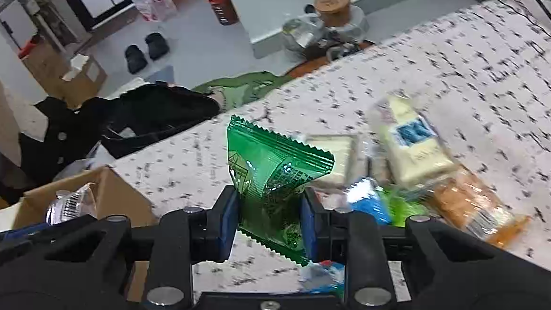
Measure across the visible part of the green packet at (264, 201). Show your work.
Real span: about 4.2 cm
Opposite edges: (251, 237), (290, 138)
Span in pixels = sqrt((290 - 251)^2 + (237 - 138)^2) = 106 px
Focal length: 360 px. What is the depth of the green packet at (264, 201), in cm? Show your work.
Depth = focal length * real span / span in pixels = 360 * 4.2 / 106 = 14.3 cm
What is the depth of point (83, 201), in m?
0.200
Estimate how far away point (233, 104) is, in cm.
129.4
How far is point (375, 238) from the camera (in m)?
0.081
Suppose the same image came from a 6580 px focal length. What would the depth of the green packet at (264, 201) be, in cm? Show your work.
Depth = focal length * real span / span in pixels = 6580 * 4.2 / 106 = 260.7 cm
